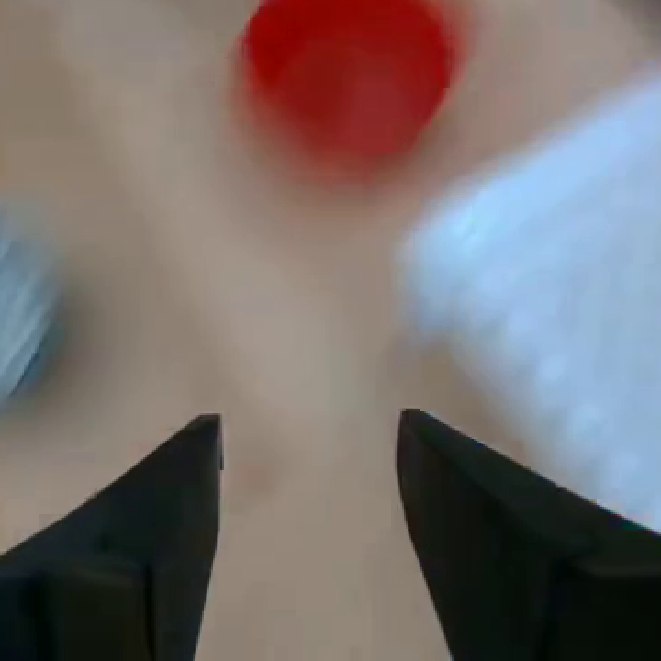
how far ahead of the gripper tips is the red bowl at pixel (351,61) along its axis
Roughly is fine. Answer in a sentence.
The forward distance from the fingertips along the gripper's axis to the red bowl at pixel (351,61) is 28 centimetres.
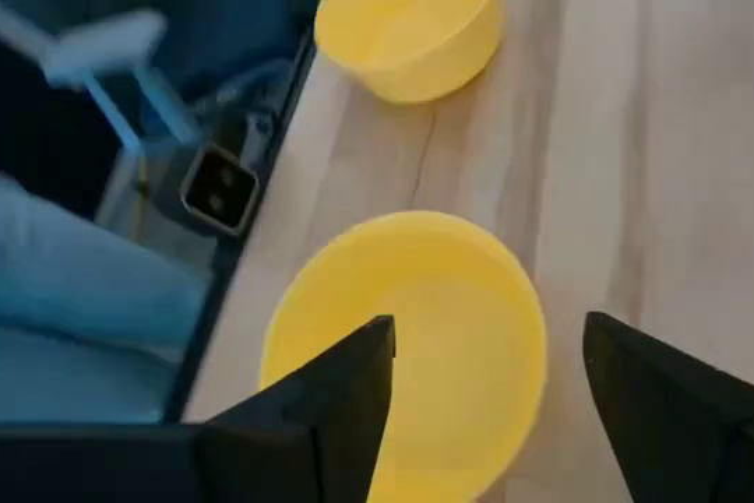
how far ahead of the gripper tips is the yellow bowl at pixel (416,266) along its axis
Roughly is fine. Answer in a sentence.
The forward distance from the fingertips along the gripper's axis to the yellow bowl at pixel (416,266) is 10 centimetres.
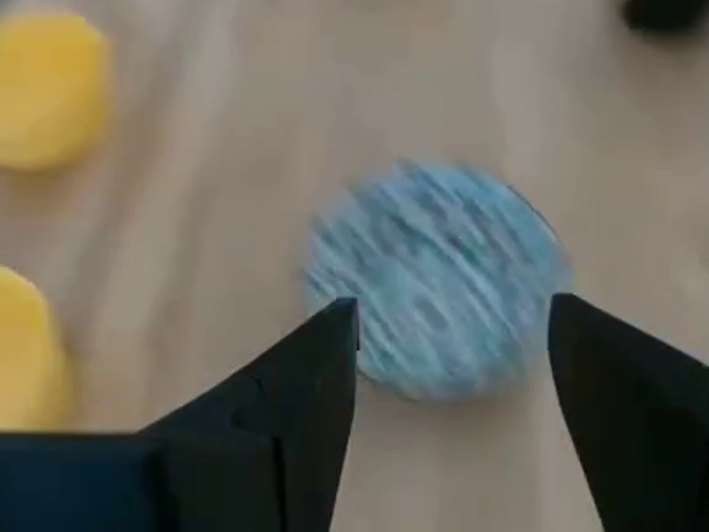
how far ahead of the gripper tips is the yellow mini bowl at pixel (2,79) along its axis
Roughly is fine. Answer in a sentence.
The forward distance from the fingertips along the gripper's axis to the yellow mini bowl at pixel (2,79) is 31 centimetres.
